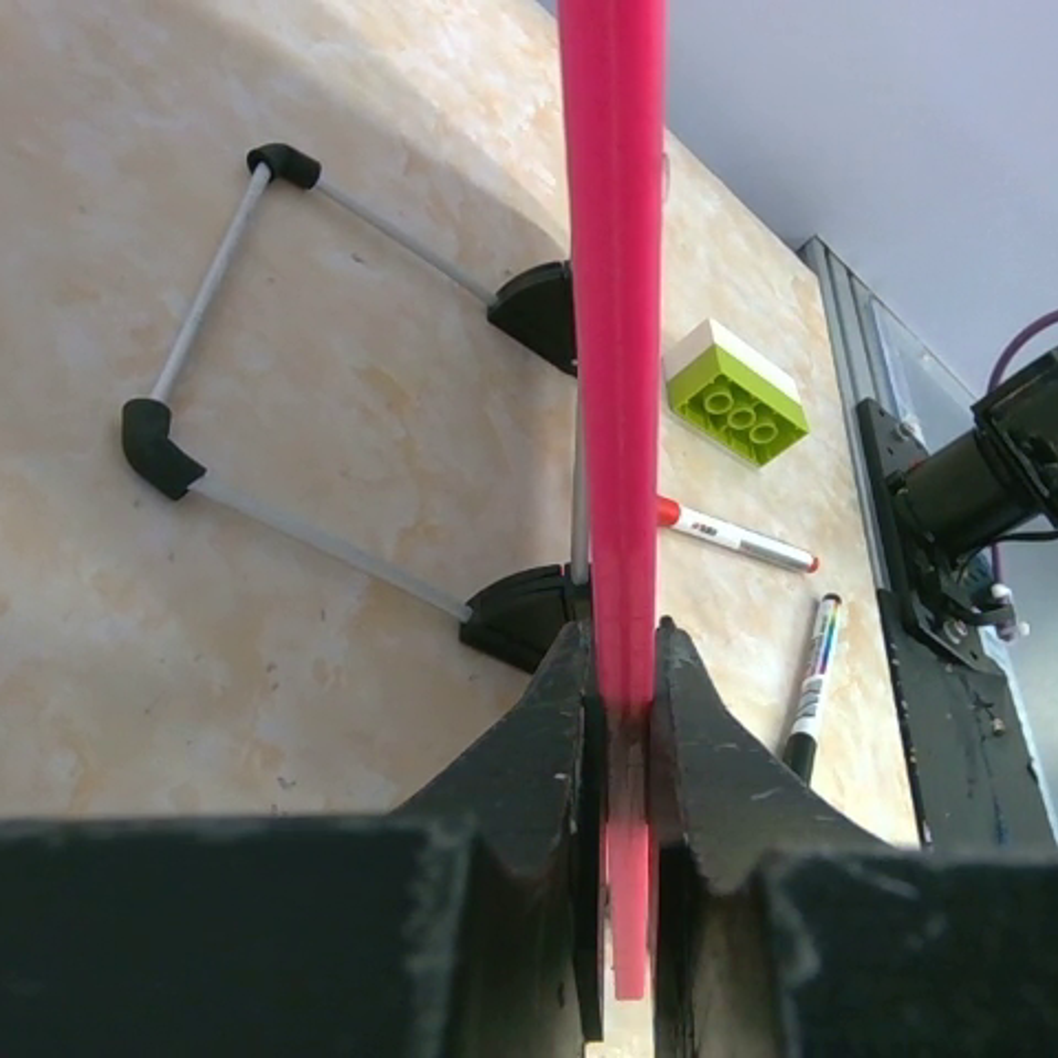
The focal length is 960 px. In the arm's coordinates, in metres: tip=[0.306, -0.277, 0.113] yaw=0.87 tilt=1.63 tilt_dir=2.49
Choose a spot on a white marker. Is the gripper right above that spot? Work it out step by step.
White marker: at (682, 519)
Spot straight below the gripper: (320, 873)
Gap right in the image ≈ 0.113 m
Gap up in the image ≈ 0.179 m
Image right, in the arm's axes = (cos(yaw), sin(yaw)) = (cos(0.87), sin(0.87)) = (0.645, 0.764)
Image up, in the arm's axes = (-sin(yaw), cos(yaw)) = (-0.764, 0.645)
Move = gap right · image right + gap up · image up = 0.113 · (0.645, 0.764) + 0.179 · (-0.764, 0.645) = (-0.064, 0.202) m
Target = tip + move = (0.306, -0.277) + (-0.064, 0.202) = (0.242, -0.075) m
Length of the move = √((-0.064)² + 0.202²) = 0.212 m
Lined up (within 0.02 m)? 0.212 ≥ 0.02, so no
